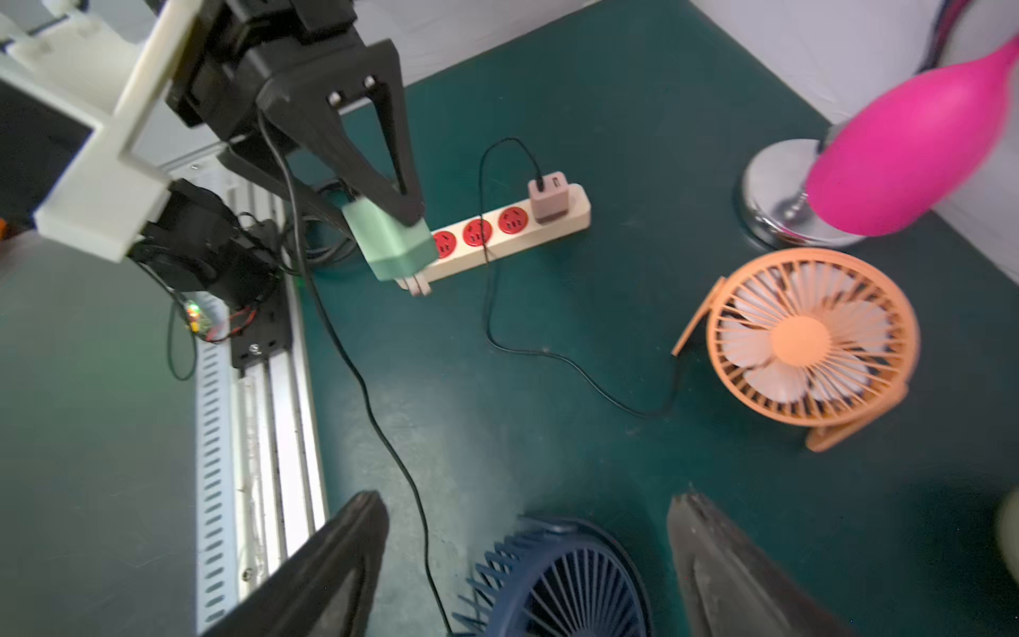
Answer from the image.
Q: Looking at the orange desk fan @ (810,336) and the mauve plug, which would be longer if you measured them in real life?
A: the orange desk fan
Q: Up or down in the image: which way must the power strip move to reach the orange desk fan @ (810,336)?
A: down
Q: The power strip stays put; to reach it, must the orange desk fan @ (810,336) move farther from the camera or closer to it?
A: farther
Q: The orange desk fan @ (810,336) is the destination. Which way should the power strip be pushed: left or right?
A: right
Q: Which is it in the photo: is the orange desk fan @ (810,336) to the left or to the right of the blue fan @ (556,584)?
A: right
